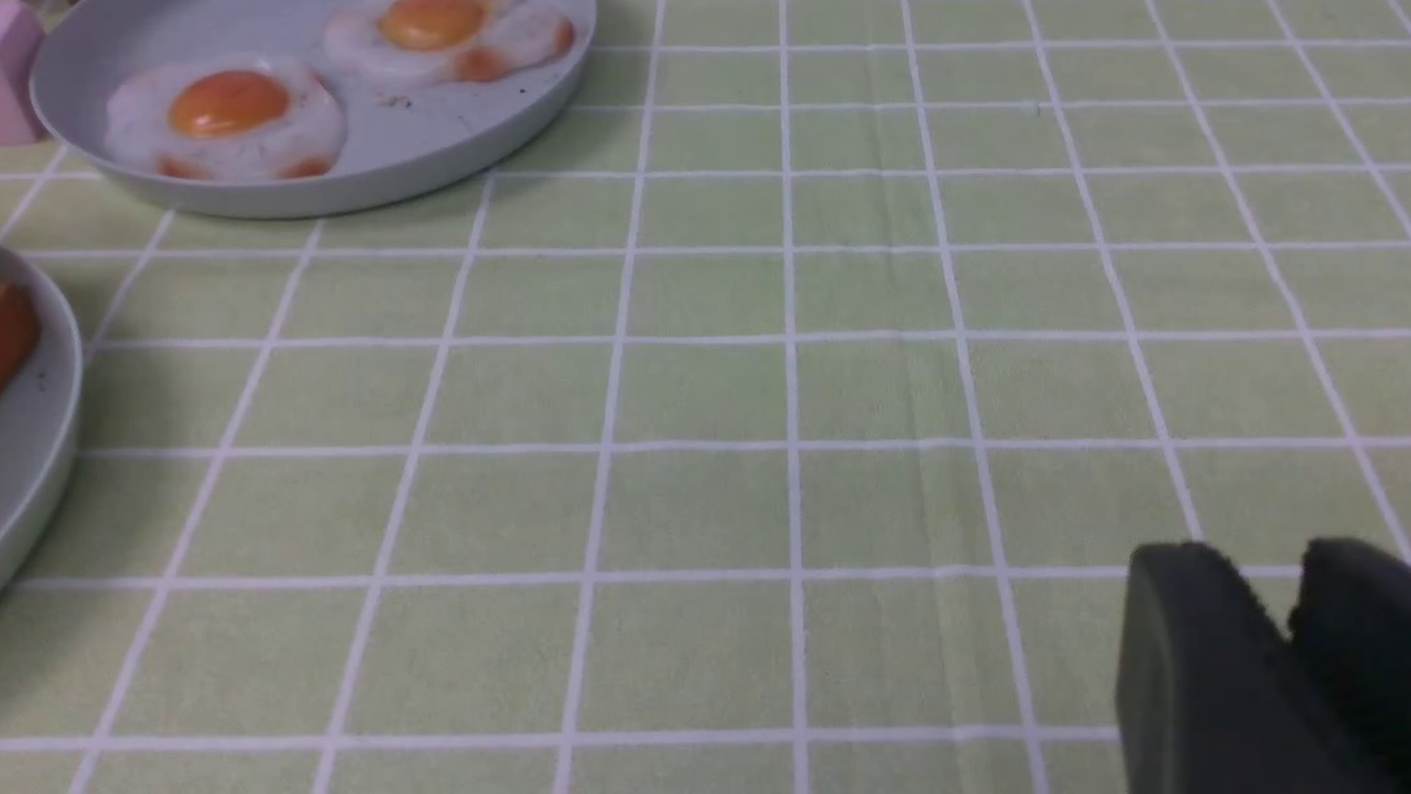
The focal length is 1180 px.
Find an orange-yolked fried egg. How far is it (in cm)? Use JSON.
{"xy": [229, 117], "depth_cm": 39.0}
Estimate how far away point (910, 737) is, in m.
0.245
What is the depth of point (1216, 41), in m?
0.449
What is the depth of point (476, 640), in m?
0.260
